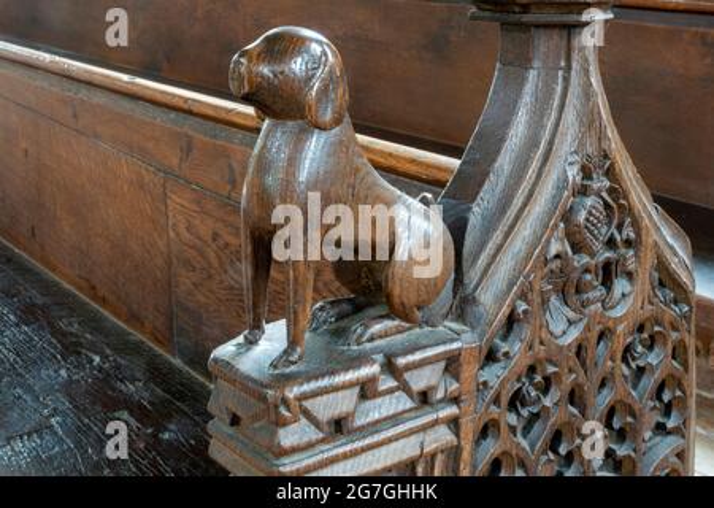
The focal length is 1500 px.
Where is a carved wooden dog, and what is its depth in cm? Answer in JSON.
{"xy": [338, 177], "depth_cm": 121.6}
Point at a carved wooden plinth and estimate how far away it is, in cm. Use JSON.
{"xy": [337, 407], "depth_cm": 122.5}
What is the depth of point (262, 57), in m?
1.169
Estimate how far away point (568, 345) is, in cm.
142.5
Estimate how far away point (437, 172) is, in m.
1.694
